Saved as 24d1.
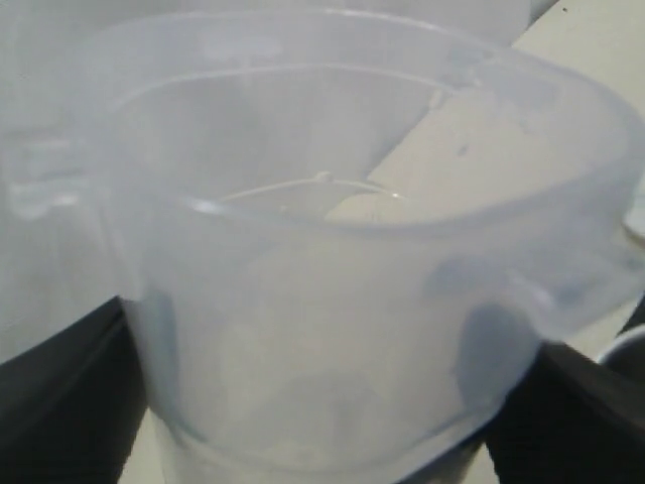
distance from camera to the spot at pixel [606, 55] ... 422 mm.
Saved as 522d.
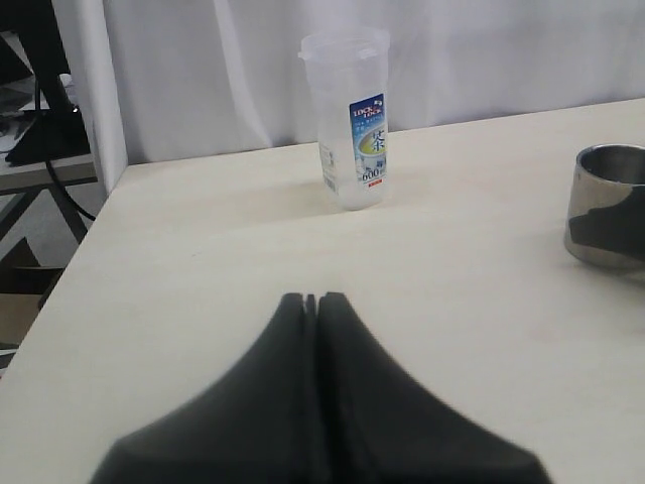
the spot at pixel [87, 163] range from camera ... 726 mm.
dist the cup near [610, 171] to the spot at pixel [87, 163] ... 658 mm.
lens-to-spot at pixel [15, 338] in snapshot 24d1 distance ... 305 mm.
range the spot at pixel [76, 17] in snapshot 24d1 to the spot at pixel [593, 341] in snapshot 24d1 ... 326 mm.
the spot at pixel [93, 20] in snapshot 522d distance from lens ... 547 mm.
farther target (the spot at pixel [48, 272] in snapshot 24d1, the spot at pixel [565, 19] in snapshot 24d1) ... The spot at pixel [565, 19] in snapshot 24d1.
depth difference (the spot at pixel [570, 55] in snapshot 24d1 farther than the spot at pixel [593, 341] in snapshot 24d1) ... 202 mm.
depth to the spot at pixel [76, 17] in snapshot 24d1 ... 287 mm.
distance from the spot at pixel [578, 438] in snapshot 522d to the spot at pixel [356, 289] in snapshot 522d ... 188 mm.
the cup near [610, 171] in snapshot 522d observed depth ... 419 mm.
